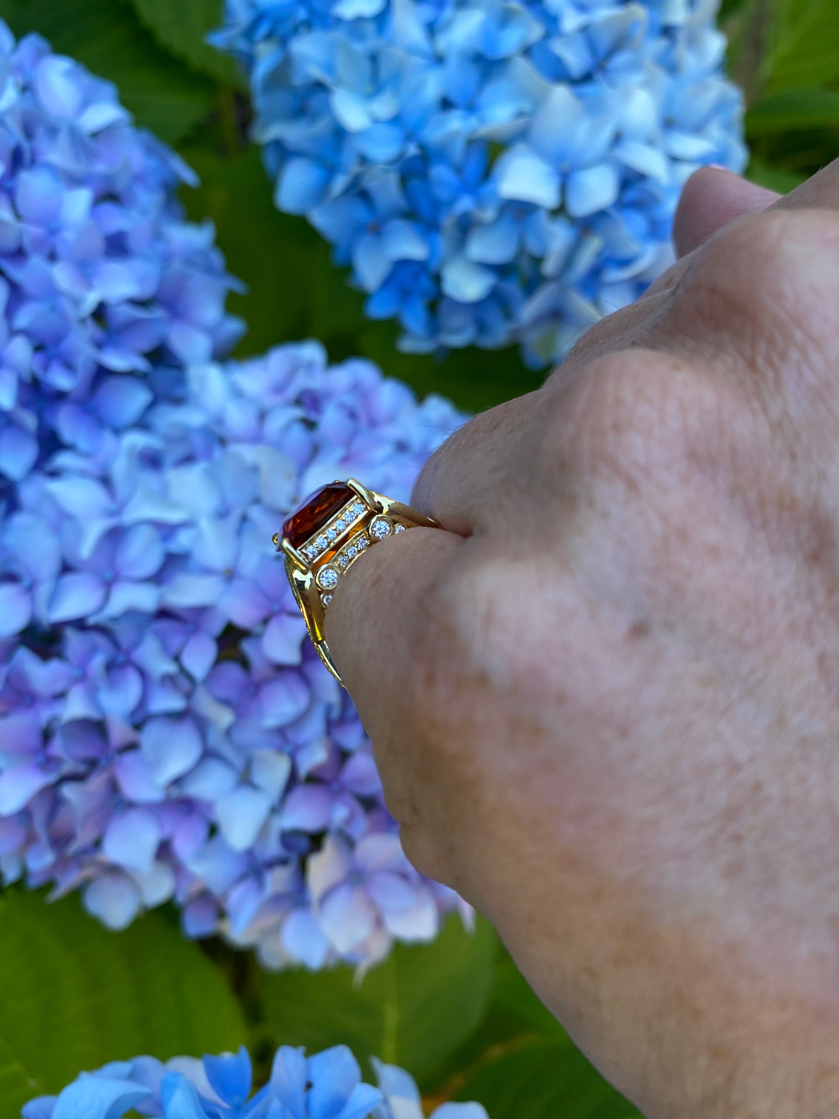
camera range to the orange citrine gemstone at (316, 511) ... 0.12 m
